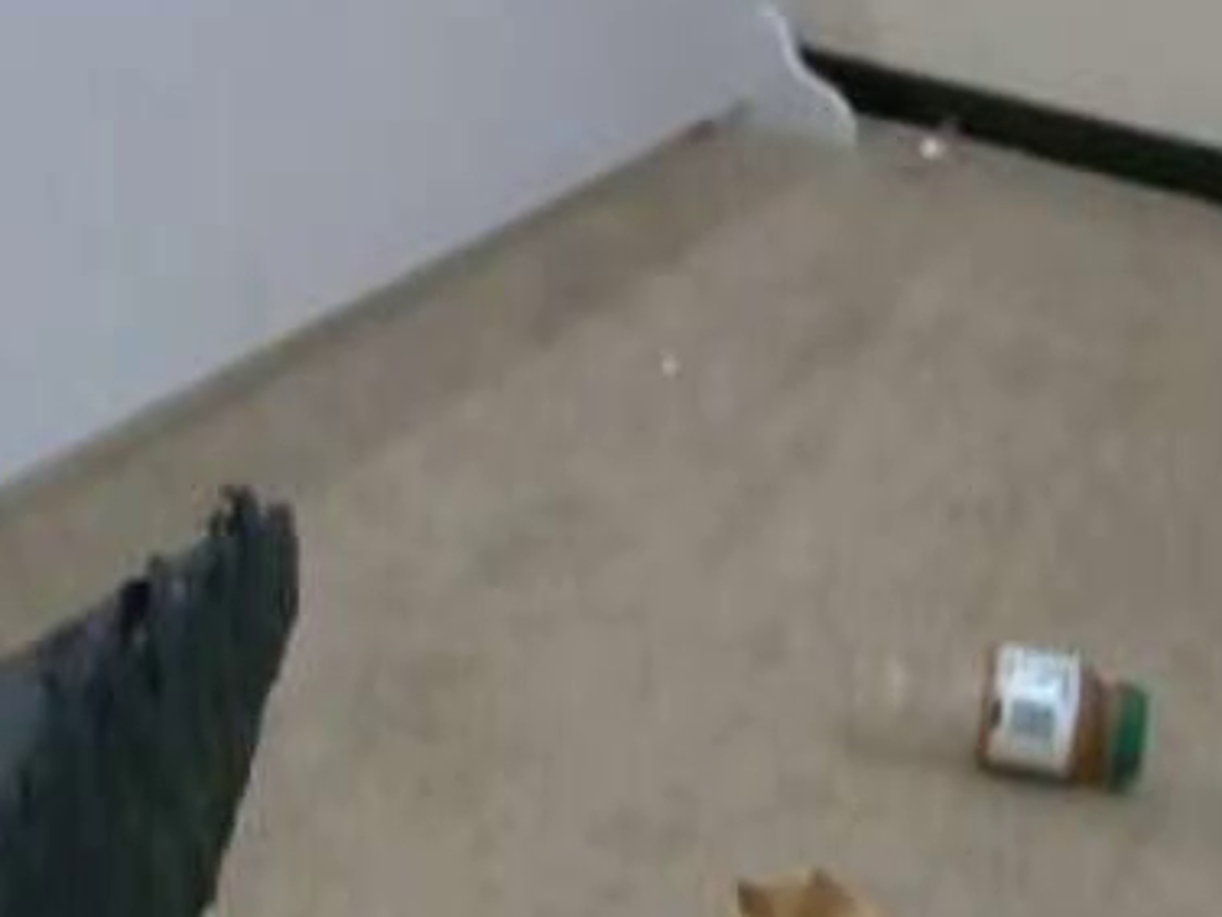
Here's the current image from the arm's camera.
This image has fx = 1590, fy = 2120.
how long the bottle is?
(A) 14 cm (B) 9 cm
B
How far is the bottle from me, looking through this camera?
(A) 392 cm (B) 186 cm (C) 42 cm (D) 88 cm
D
